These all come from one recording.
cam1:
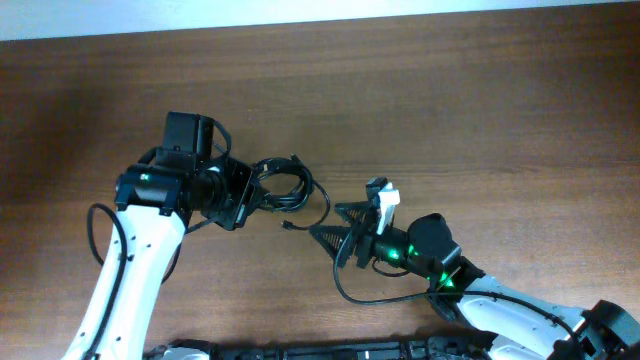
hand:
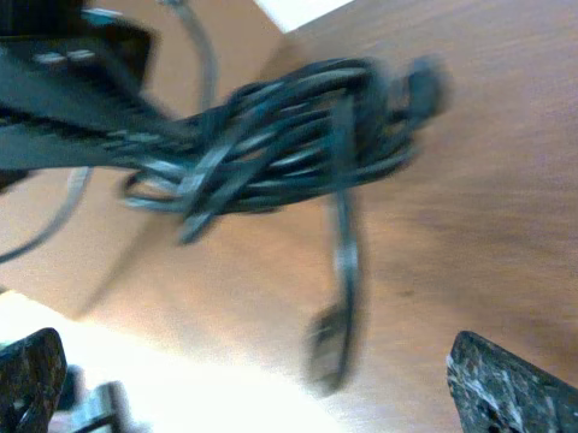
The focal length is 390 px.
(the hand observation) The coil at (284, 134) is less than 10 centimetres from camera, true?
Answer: No.
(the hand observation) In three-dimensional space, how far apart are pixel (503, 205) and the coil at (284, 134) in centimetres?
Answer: 18.4
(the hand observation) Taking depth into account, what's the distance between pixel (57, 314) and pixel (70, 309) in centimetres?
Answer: 2.6
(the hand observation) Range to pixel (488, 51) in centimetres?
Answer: 36.8
